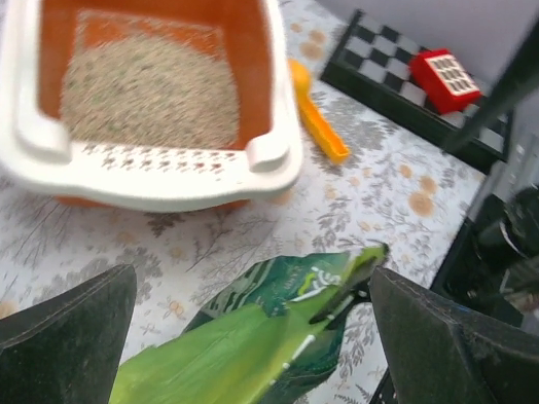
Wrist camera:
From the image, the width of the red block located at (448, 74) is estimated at 0.072 m.
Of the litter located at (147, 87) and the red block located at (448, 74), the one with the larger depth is the red block.
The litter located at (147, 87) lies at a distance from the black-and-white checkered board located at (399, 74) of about 0.390 m.
